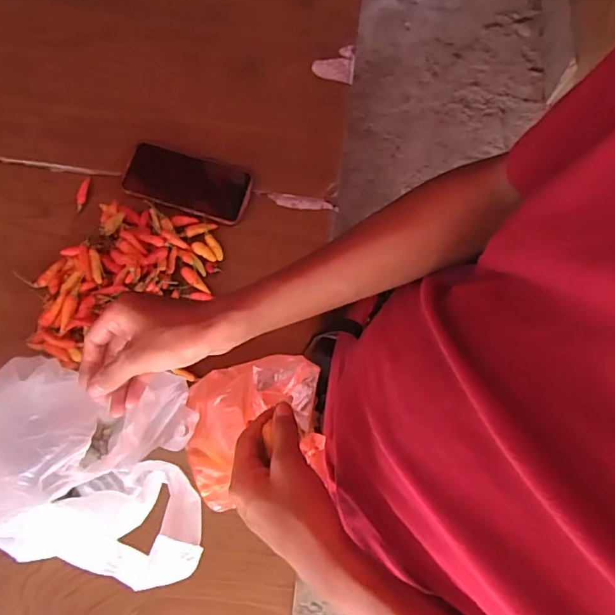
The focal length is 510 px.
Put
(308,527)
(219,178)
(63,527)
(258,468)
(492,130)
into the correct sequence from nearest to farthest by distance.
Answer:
1. (308,527)
2. (258,468)
3. (63,527)
4. (219,178)
5. (492,130)

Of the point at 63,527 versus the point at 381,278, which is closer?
the point at 381,278

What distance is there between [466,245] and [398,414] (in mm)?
143

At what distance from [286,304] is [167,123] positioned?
0.438 m

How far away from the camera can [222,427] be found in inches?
20.83

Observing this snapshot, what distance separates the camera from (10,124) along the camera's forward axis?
2.280ft

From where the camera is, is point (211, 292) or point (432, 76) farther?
point (432, 76)

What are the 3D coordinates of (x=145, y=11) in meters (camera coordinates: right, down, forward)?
(-0.239, -0.435, 0.739)

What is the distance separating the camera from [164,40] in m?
0.737

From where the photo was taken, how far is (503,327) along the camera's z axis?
29.0 centimetres

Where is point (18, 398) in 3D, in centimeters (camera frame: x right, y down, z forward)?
(-28.5, 8.9, 49.4)

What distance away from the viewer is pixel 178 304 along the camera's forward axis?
39.0 centimetres

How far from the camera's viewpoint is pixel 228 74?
2.365ft

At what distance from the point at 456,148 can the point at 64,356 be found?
4.520 ft

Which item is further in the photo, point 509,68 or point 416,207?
point 509,68

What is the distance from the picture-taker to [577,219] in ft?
0.739

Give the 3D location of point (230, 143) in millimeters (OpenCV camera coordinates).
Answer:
(-105, -221, 682)

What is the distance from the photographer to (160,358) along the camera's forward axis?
378mm

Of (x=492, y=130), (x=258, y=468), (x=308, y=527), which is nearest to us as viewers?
(x=308, y=527)

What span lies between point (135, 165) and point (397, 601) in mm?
595

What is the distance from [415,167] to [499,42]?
559 mm

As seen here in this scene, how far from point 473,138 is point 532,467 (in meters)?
1.586

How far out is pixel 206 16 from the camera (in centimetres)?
74.9
